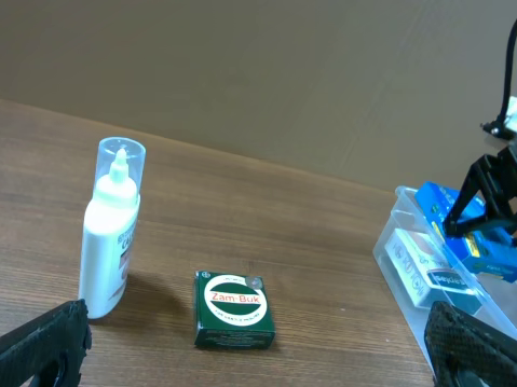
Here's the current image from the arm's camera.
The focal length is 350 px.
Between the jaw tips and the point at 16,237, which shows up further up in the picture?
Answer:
the point at 16,237
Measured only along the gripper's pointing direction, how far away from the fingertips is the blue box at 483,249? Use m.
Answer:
0.227
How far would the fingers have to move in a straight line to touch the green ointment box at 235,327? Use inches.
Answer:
7.8
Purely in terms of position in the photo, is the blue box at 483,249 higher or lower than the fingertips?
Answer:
higher
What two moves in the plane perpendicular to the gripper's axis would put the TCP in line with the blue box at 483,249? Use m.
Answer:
right: 0.230 and down: 0.136
